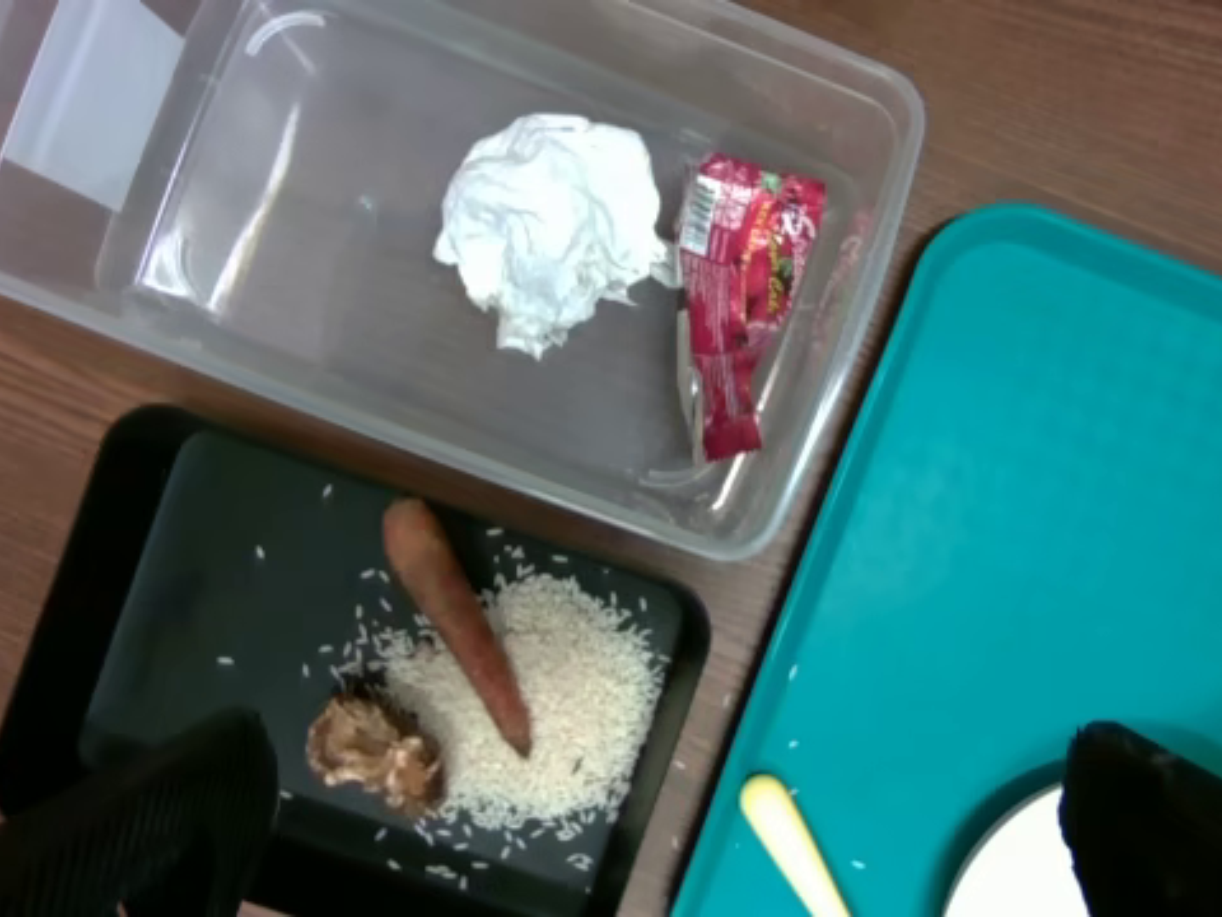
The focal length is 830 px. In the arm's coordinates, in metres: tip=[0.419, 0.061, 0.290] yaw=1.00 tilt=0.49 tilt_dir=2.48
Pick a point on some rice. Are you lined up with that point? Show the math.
Rice: pixel (581, 661)
Spot straight below the gripper: (640, 551)
Gap right in the picture ≈ -0.027 m
Gap up in the picture ≈ -0.051 m
Picture right, in the arm's axes = (cos(yaw), sin(yaw)) = (cos(1.00), sin(1.00)) = (0.540, 0.841)
Picture up, in the arm's axes = (-sin(yaw), cos(yaw)) = (-0.841, 0.540)
Move = gap right × picture right + gap up × picture up = -0.027 × (0.540, 0.841) + (-0.051) × (-0.841, 0.540) = (0.028, -0.050) m
Target = tip + move = (0.419, 0.061) + (0.028, -0.050) = (0.447, 0.011) m
Length of the move = √(0.028² + (-0.050)²) = 0.057 m
Lined up (within 0.02 m)? 0.057 ≥ 0.02, so no
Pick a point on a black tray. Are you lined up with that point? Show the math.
Black tray: pixel (169, 599)
Spot straight below the gripper: (640, 551)
Gap right in the picture ≈ -0.219 m
Gap up in the picture ≈ -0.024 m
Picture right, in the arm's axes = (cos(yaw), sin(yaw)) = (cos(1.00), sin(1.00)) = (0.540, 0.841)
Picture up, in the arm's axes = (-sin(yaw), cos(yaw)) = (-0.841, 0.540)
Move = gap right × picture right + gap up × picture up = -0.219 × (0.540, 0.841) + (-0.024) × (-0.841, 0.540) = (-0.098, -0.197) m
Target = tip + move = (0.419, 0.061) + (-0.098, -0.197) = (0.321, -0.136) m
Length of the move = √((-0.098)² + (-0.197)²) = 0.220 m
Lined up (within 0.02 m)? 0.220 ≥ 0.02, so no
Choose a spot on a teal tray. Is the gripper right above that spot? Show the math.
Teal tray: pixel (1154, 520)
Spot straight below the gripper: (640, 551)
Gap right in the picture ≈ 0.247 m
Gap up in the picture ≈ 0.016 m
Picture right, in the arm's axes = (cos(yaw), sin(yaw)) = (cos(1.00), sin(1.00)) = (0.540, 0.841)
Picture up, in the arm's axes = (-sin(yaw), cos(yaw)) = (-0.841, 0.540)
Move = gap right × picture right + gap up × picture up = 0.247 × (0.540, 0.841) + 0.016 × (-0.841, 0.540) = (0.120, 0.216) m
Target = tip + move = (0.419, 0.061) + (0.120, 0.216) = (0.539, 0.277) m
Length of the move = √(0.120² + 0.216²) = 0.247 m
Lined up (within 0.02 m)? 0.247 ≥ 0.02, so no
